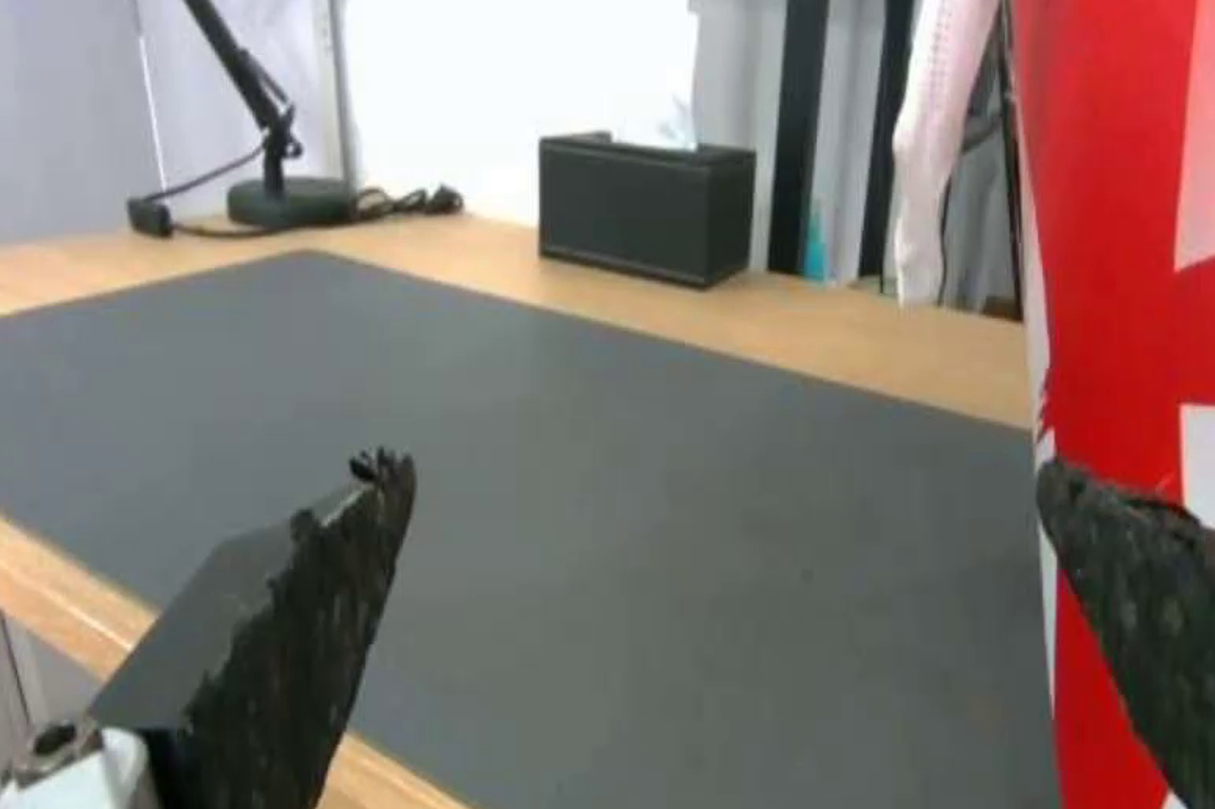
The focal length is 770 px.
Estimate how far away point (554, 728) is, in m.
0.28
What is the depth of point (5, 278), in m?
0.65
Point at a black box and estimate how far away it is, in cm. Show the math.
Location: (652, 212)
Edge pixels: (540, 197), (750, 221)
Size in pixels = sqrt((750 - 540)^2 + (221 - 197)^2) = 211 px
Physical size: about 22.3 cm
Distance = focal length * physical size / size in pixels = 770 * 22.3 / 211 = 81.4 cm
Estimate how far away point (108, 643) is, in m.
0.31
